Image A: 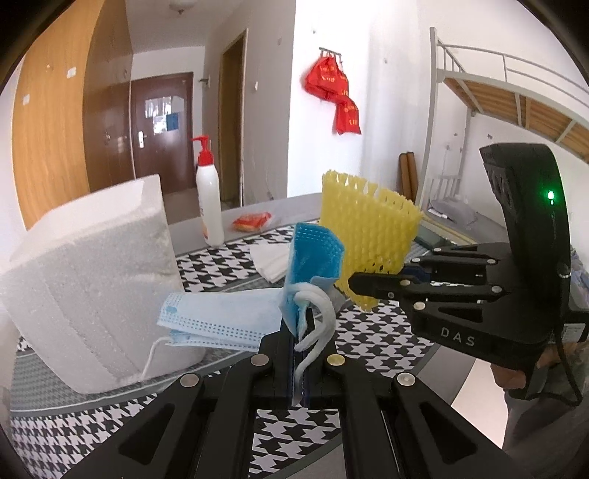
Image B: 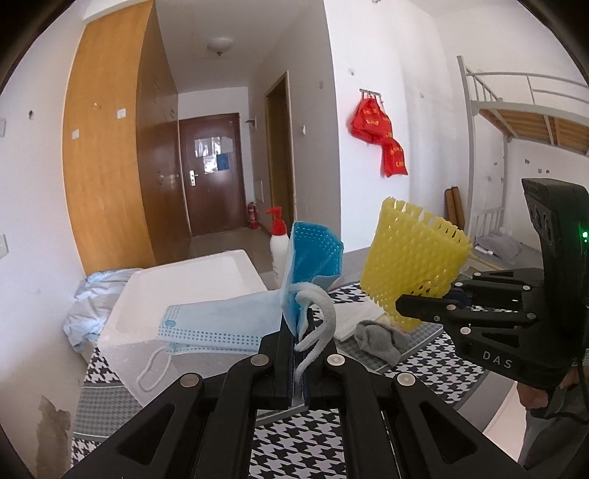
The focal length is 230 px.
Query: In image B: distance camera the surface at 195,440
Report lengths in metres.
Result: 0.05 m
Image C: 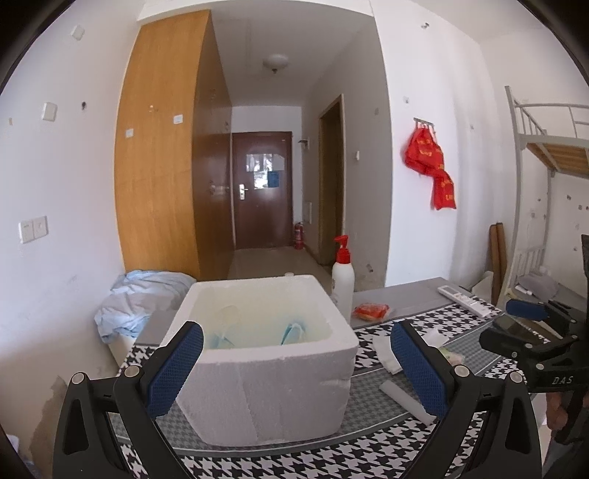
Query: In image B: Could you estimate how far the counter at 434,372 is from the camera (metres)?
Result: 0.26 m
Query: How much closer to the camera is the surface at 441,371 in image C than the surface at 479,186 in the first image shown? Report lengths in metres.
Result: 1.55 m
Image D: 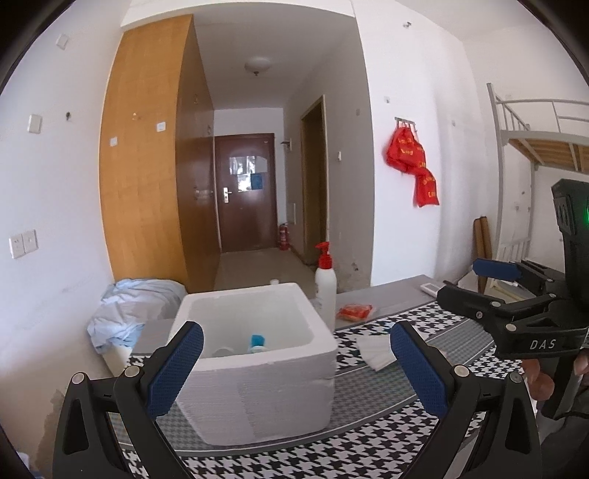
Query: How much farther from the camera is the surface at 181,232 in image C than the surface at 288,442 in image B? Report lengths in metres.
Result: 1.09 m
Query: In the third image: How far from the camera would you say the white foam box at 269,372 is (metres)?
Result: 0.17 m
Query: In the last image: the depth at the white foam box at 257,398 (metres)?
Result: 0.20 m
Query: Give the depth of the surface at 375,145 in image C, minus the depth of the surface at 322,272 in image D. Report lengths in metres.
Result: 1.01 m
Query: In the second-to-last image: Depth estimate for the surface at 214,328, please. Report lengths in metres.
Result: 0.30 m
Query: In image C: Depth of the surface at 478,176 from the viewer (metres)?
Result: 1.46 m
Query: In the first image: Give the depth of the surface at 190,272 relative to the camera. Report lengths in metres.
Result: 0.34 m
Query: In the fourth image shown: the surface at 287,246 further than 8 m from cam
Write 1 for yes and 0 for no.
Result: 0
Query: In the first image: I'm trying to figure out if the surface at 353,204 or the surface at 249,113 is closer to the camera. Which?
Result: the surface at 353,204
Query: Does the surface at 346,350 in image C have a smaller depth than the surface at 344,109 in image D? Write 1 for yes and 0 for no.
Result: 1
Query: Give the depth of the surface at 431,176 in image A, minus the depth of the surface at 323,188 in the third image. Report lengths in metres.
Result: -1.42 m
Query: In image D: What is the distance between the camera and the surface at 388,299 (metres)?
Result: 0.60 m
